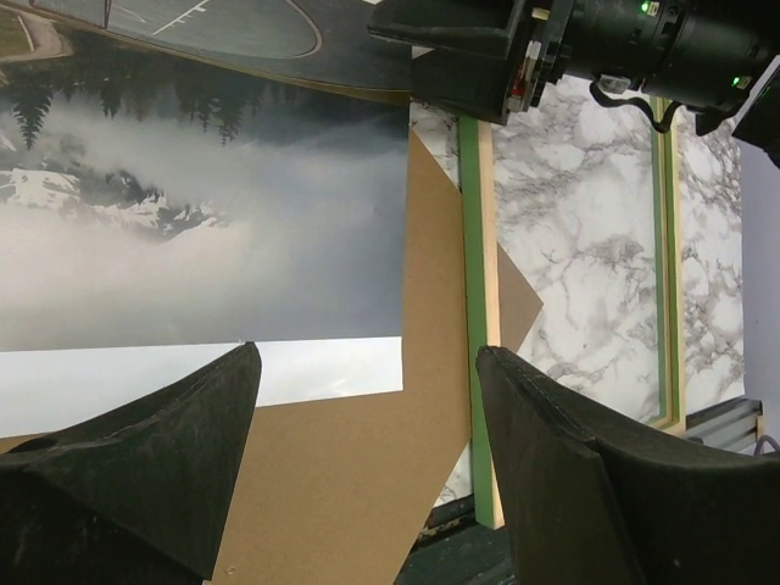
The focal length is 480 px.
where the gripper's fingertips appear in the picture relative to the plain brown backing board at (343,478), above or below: above
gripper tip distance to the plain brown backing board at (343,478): 18.8 cm
